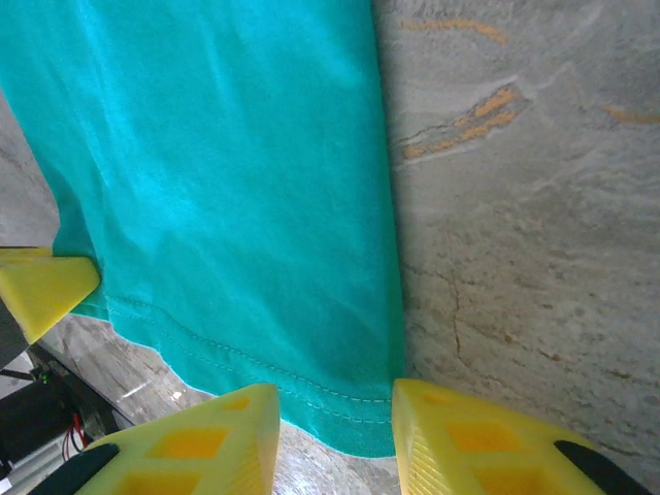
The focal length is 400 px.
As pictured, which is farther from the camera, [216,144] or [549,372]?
[216,144]

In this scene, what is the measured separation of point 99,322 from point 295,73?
23.7 cm

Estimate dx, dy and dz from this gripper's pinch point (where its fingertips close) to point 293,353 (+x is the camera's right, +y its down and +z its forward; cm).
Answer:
(-1.2, -0.6, 2.0)

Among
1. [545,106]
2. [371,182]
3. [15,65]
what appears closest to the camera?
[545,106]

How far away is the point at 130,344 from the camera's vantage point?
0.233 meters

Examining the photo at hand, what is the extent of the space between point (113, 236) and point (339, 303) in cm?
10.9

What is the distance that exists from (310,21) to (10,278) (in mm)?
163

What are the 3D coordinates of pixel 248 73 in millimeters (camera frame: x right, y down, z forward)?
(-19, -39, 90)

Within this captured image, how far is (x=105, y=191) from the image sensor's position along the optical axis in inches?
6.16

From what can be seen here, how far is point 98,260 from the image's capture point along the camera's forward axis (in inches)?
7.15

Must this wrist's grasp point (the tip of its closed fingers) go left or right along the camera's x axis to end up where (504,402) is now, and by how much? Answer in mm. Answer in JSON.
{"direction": "right", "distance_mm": 36}

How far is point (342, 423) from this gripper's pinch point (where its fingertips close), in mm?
22

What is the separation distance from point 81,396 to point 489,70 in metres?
0.417

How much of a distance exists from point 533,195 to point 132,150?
0.117 m

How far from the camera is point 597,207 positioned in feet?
0.200

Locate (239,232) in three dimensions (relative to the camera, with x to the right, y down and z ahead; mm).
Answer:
(-25, -4, 112)

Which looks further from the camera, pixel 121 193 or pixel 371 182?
pixel 121 193

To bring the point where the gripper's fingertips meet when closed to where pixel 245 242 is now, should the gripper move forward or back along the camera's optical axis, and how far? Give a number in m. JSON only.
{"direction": "forward", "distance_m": 0.018}

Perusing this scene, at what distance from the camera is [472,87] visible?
6.6 centimetres

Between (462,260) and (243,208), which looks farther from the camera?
(243,208)

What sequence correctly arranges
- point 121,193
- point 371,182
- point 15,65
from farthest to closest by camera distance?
point 15,65, point 121,193, point 371,182

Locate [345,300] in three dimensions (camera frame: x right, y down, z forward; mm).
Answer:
(4, 13, 97)

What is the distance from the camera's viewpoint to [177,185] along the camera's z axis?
0.121 metres

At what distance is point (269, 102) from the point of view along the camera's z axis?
89mm

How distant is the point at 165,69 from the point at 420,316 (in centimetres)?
9.3

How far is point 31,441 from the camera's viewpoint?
35.9 cm

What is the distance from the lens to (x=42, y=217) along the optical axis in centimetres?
24.9
